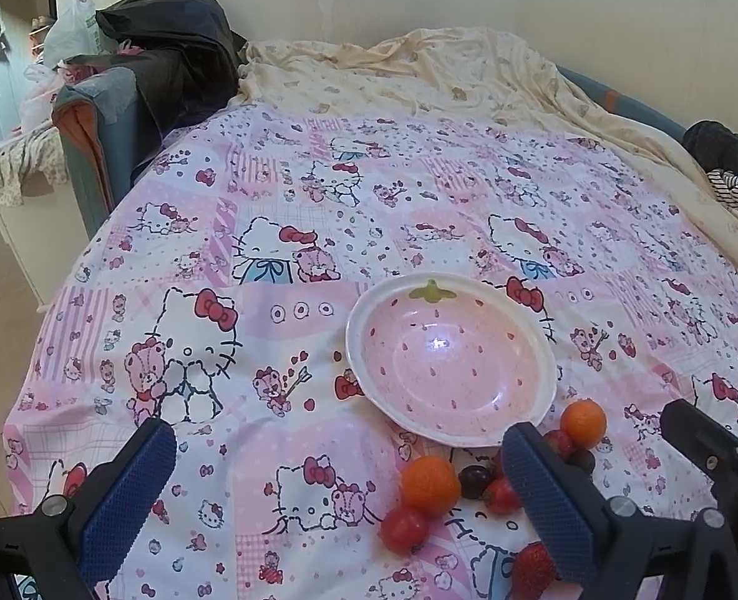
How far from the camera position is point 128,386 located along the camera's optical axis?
0.262 m

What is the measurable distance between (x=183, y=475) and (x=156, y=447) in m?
0.151

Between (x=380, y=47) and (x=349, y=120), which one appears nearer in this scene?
(x=349, y=120)

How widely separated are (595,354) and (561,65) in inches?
57.90

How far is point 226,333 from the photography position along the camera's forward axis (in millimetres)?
307

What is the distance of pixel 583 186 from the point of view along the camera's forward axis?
67.2 centimetres

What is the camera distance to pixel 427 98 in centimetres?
106.5

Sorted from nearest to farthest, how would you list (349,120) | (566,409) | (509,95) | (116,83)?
(566,409)
(116,83)
(349,120)
(509,95)

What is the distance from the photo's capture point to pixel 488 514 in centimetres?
23.4

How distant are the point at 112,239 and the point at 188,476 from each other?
270 millimetres

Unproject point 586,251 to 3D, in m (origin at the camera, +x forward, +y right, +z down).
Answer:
(0.492, 0.316, -0.071)

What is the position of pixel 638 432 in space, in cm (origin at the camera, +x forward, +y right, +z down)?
(28.2, 25.8, 12.0)

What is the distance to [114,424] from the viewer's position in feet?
0.756

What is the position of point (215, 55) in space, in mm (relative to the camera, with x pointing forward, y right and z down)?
(902, -434, -731)

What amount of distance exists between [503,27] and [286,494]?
1923 mm

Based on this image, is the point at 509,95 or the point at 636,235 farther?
the point at 509,95

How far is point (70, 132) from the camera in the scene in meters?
0.347

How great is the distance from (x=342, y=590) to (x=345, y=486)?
7.4 cm

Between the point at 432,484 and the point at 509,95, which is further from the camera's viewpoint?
the point at 509,95

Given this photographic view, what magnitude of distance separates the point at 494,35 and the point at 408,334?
1.547m

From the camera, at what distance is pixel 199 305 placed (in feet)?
1.033

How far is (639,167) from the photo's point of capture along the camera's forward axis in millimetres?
783

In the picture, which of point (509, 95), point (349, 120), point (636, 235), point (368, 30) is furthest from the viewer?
point (368, 30)
